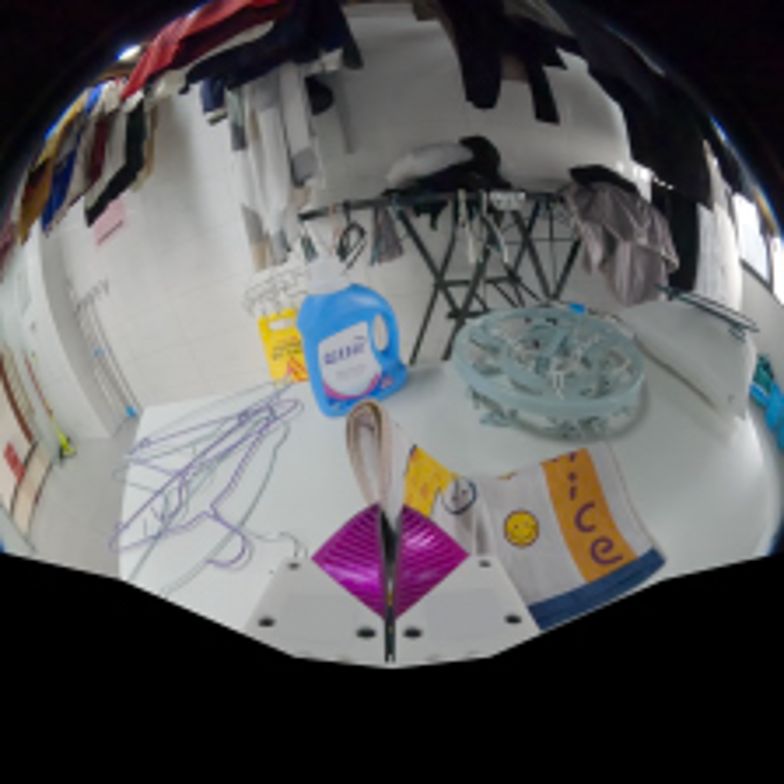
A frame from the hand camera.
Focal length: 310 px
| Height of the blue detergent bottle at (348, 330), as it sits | 21.2 cm |
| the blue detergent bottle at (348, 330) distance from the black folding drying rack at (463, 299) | 74.0 cm |
